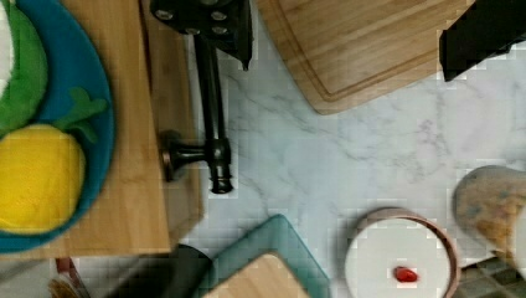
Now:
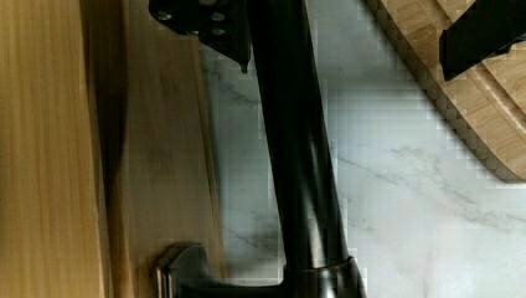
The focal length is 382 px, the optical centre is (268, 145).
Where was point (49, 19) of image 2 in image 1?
[137, 59]
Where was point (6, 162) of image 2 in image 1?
[127, 99]
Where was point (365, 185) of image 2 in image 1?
[259, 112]
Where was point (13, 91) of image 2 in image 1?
[127, 79]
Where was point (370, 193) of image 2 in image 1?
[261, 115]
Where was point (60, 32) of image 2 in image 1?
[140, 64]
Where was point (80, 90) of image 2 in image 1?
[146, 80]
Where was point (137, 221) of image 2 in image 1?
[161, 118]
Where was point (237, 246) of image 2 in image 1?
[201, 136]
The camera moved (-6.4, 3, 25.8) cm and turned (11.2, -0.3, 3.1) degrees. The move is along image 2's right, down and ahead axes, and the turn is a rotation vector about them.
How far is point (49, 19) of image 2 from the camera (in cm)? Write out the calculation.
In image 1: (137, 59)
Lens distortion: small
Corrected for the turn = (137, 59) rotated by (-11.2, 0.3, -3.1) degrees = (140, 142)
Parallax in y = 142 - 19 = 123 px
Pixels from centre = 142 - 145 = -3 px
Depth = (focal length * move down - pixels from centre * move ahead) / parallax = (382 * 3 - (-3) * 25.8) / 123 = (1146 - (-77.4)) / 123 = 1223.4 / 123 = 9.9 cm
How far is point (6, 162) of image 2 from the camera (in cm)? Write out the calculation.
In image 1: (127, 99)
Lens distortion: small
Corrected for the turn = (127, 99) rotated by (-11.2, 0.3, -3.1) degrees = (129, 182)
Parallax in x = 129 - 6 = 123 px
Pixels from centre = 129 - 268 = -139 px
Depth = (focal length * move right - pixels from centre * move ahead) / parallax = (382 * (-6.4) - (-139) * 25.8) / 123 = (-2444.8 - (-3586.2)) / 123 = 1141.4 / 123 = 9.3 cm
